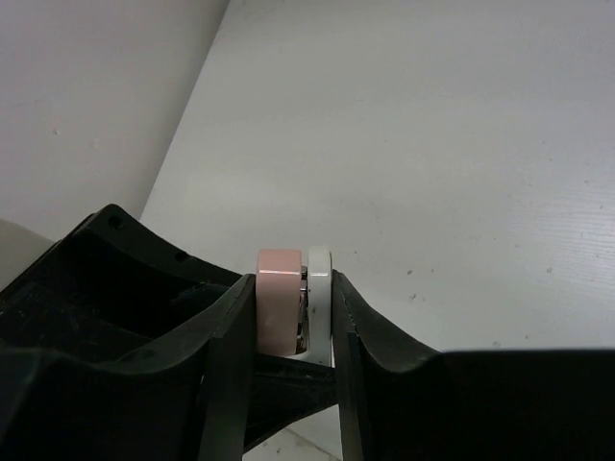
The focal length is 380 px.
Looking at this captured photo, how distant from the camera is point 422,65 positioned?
0.475 meters

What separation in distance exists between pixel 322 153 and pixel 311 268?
401 mm

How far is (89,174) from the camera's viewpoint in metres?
0.659

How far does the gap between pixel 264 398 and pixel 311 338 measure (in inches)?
1.19

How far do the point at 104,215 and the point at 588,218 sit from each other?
37.6cm

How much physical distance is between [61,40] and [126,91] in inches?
4.64

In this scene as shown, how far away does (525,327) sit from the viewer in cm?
33.4

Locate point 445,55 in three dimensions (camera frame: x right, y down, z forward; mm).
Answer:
(167, -218, 461)

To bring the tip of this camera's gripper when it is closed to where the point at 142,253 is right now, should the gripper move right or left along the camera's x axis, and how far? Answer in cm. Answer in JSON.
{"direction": "left", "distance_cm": 6.6}

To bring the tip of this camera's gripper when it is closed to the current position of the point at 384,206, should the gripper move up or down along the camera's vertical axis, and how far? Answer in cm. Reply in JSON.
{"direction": "up", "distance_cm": 5.1}

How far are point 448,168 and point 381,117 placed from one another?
0.118 m

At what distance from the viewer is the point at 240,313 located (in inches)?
4.36

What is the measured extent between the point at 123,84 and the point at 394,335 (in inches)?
29.39

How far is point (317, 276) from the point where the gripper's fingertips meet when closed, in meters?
0.016

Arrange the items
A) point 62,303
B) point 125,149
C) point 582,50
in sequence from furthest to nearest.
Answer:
point 125,149 > point 582,50 > point 62,303

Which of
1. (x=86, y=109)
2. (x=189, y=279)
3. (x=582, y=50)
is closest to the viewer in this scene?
(x=189, y=279)

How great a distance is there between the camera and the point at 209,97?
27.90 inches

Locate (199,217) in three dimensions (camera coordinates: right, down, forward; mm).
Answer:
(-180, -26, 620)

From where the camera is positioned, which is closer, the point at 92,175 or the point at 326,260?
the point at 326,260

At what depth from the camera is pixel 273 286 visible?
0.434ft

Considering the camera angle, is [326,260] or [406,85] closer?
[326,260]

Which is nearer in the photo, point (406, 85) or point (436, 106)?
point (436, 106)

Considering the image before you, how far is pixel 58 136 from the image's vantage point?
61.2 centimetres

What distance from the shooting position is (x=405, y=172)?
0.443 metres

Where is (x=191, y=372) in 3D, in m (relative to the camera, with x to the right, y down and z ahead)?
(-0.022, 0.025, 0.069)

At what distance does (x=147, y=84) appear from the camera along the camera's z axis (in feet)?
2.326

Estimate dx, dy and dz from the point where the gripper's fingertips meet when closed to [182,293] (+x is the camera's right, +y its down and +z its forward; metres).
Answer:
(-0.051, 0.007, 0.018)
